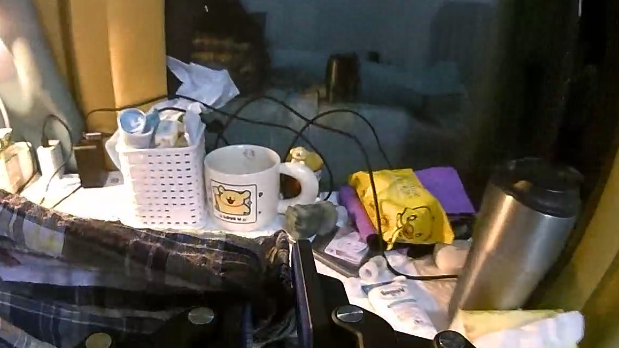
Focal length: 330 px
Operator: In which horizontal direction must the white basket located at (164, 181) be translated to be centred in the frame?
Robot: right
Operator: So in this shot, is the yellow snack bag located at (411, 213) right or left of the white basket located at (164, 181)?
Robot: right
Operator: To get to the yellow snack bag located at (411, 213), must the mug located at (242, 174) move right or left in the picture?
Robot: right
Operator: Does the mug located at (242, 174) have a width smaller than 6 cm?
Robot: No
